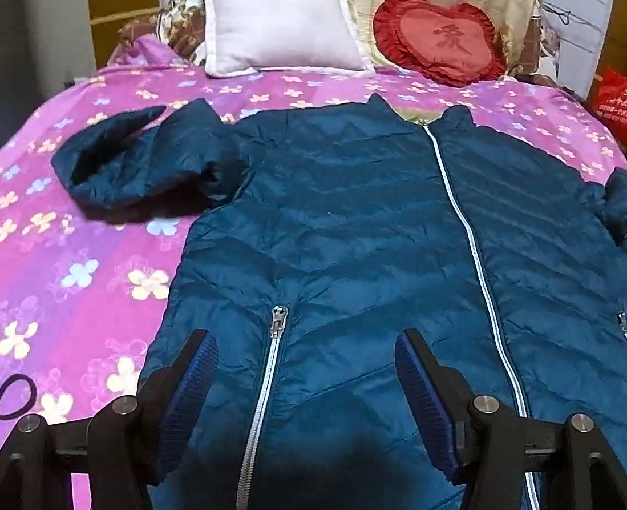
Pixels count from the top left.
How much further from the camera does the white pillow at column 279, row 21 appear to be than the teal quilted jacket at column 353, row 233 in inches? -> Roughly 15.5 inches
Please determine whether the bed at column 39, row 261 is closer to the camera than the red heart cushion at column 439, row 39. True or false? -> True
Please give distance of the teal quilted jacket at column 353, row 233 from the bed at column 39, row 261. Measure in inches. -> Roughly 12.9 inches
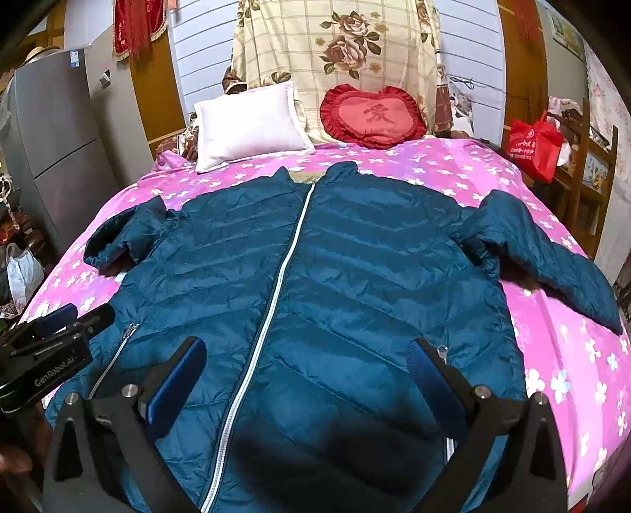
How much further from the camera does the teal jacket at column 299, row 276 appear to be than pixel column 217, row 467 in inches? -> Roughly 6.0 inches
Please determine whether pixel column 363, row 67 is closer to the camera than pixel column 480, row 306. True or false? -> False
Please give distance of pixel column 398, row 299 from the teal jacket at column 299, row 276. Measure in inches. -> Roughly 4.5 inches
